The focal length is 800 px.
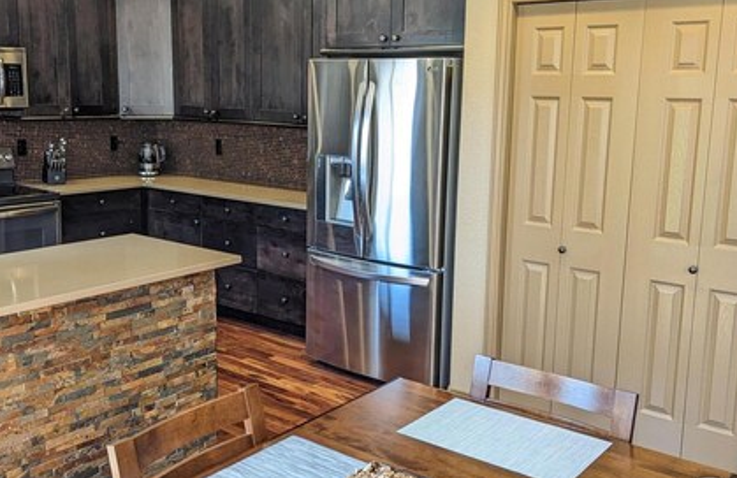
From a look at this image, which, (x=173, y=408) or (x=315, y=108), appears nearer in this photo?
(x=173, y=408)

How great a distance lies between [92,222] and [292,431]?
158 inches

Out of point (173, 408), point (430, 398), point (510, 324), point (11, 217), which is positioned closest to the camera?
point (430, 398)

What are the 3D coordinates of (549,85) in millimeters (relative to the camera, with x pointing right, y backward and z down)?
(798, -3603, -677)

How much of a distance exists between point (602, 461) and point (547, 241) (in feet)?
6.70

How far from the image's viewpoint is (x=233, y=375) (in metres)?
4.45

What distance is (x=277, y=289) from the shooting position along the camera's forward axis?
5141 millimetres

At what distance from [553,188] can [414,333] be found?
1.03 metres

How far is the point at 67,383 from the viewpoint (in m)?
2.75

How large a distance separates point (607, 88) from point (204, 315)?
193cm

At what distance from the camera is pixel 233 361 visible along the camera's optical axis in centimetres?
468

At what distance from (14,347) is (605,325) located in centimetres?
242

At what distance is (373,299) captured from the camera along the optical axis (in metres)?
4.22

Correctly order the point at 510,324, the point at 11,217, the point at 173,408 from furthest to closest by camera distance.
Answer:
the point at 11,217, the point at 510,324, the point at 173,408

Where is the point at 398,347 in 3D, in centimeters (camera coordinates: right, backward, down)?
(16, -418, 57)

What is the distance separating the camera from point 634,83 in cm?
336

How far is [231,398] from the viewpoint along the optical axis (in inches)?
71.7

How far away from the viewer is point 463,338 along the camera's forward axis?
13.0 ft

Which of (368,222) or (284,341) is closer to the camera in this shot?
(368,222)

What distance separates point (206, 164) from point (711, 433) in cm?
413

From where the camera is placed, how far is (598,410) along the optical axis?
1963 mm

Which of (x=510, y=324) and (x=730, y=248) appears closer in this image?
(x=730, y=248)

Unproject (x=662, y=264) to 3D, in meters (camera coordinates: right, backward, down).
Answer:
(1.21, -3.36, 0.11)
